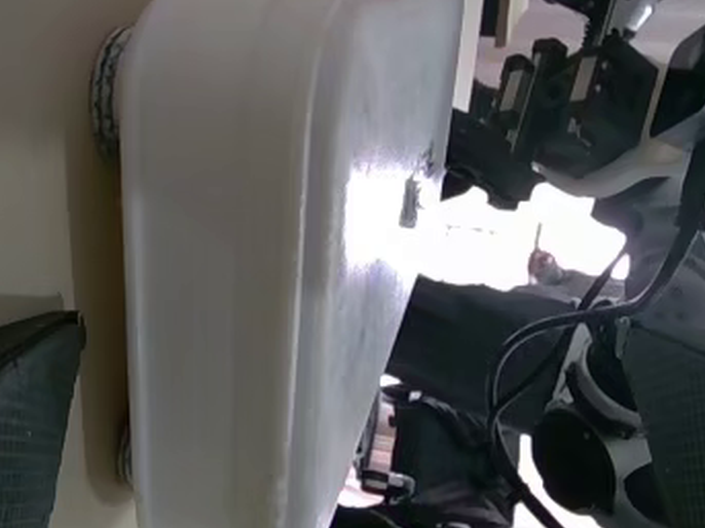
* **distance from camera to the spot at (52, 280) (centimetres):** 10.0
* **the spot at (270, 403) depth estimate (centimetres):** 9.4
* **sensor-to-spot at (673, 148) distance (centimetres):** 28.8
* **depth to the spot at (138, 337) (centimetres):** 9.4
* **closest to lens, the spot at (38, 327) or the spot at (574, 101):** spot at (38, 327)
